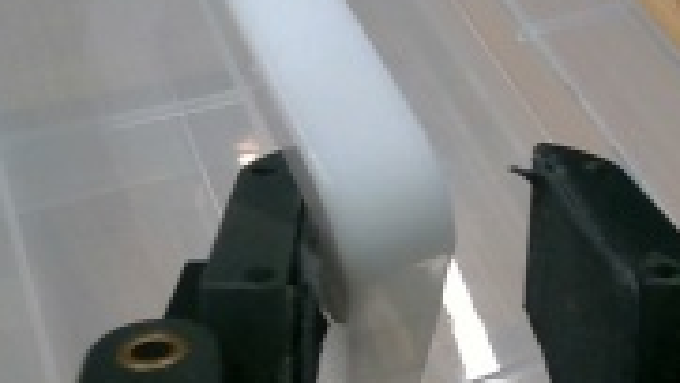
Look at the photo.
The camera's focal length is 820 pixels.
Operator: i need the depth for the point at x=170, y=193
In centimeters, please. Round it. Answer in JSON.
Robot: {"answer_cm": 32}
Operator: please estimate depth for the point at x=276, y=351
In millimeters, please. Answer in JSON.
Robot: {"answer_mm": 75}
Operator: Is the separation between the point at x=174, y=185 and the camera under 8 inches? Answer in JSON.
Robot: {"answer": false}
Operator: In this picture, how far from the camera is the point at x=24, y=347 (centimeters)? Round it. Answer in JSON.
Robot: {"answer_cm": 28}
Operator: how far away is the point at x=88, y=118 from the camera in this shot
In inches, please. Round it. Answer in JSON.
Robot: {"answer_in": 13}
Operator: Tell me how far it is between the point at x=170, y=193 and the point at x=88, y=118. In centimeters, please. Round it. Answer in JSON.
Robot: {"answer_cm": 5}
